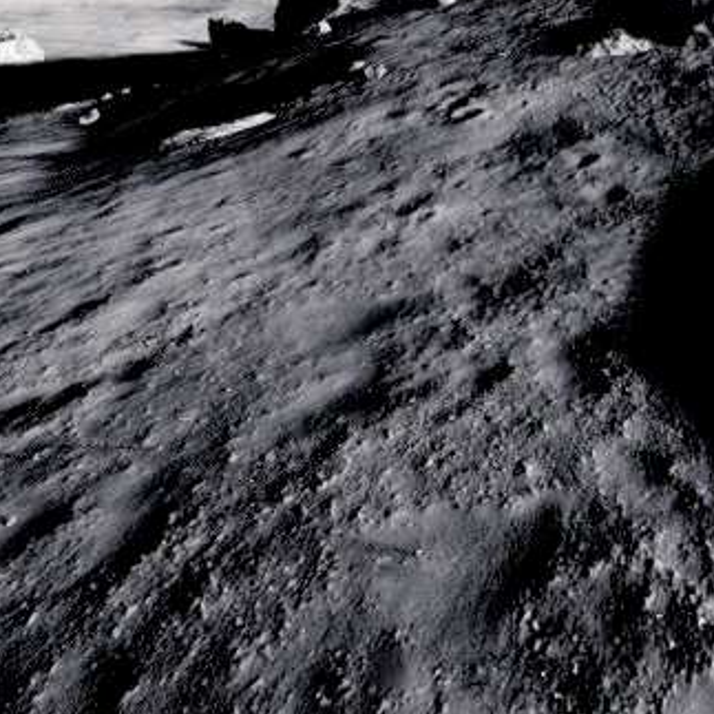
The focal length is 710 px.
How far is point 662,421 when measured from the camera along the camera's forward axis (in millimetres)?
6244

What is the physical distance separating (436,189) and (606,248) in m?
3.95

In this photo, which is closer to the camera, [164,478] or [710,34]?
[164,478]

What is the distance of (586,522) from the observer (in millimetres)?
5458

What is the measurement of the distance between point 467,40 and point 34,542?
21616 millimetres

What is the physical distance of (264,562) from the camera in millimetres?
5889

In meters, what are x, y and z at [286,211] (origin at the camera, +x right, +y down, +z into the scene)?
(-1.21, -2.62, 12.68)

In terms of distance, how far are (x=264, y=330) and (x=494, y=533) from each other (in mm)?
4412

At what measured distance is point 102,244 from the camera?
12.3 metres

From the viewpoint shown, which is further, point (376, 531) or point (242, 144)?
point (242, 144)

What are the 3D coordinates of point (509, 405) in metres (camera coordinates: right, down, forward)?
(1.48, 0.45, 6.83)

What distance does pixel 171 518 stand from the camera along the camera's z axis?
655 cm

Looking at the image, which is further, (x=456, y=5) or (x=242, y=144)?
(x=456, y=5)

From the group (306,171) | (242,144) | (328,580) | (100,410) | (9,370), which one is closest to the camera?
(328,580)

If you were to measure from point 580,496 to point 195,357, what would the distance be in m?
4.92

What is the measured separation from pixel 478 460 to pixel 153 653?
2682 mm

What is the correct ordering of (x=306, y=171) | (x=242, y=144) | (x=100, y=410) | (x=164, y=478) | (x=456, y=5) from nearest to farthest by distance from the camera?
(x=164, y=478)
(x=100, y=410)
(x=306, y=171)
(x=242, y=144)
(x=456, y=5)

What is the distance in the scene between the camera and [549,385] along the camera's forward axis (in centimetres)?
699

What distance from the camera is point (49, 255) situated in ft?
40.0

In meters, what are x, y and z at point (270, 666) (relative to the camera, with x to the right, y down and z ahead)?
(-0.48, 1.91, 5.14)

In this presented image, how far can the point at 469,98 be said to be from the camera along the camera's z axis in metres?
17.6

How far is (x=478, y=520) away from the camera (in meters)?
5.70

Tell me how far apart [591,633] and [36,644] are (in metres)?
3.82
